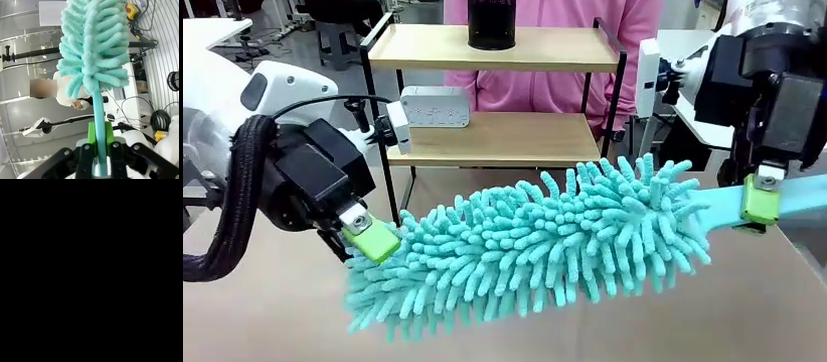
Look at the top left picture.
### The point at (28, 97) — depth? Give it in metres.
About 2.43 meters.

### How far back from the lens is the handle at (97, 112)? Give it in metres.
About 0.13 meters.

### I'm trying to figure out if the point at (47, 11) or the point at (17, 138) is closer to the camera. Which?
The point at (47, 11).

### Tell which is farther away: the point at (38, 31) or the point at (29, 132).
The point at (38, 31).

### Range to the point at (31, 164)? Give it in metres.
About 2.42 meters.

### How far is it from the point at (28, 97) over to the handle at (97, 112)? Give it in metres.
About 2.59 meters.

### Say whether the point at (26, 43) is located less than 4 meters from the camera that shot this. Reply YES or NO.
YES.

### How far off is the point at (29, 132) from the point at (38, 31)? Give it in metres.
About 2.14 meters.

